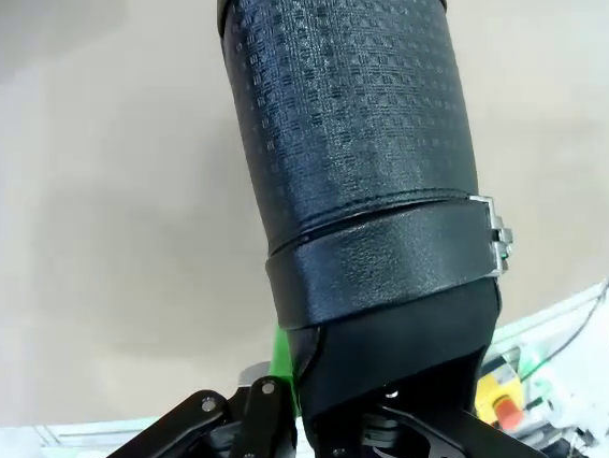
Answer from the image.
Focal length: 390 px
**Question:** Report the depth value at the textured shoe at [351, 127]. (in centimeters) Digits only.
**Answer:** 9

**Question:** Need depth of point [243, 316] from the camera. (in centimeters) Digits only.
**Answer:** 28

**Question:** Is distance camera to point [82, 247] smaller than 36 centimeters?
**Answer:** yes

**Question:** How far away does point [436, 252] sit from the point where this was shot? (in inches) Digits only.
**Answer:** 3

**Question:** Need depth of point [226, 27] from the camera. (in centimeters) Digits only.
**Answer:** 10

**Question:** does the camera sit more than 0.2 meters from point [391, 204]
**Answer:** no

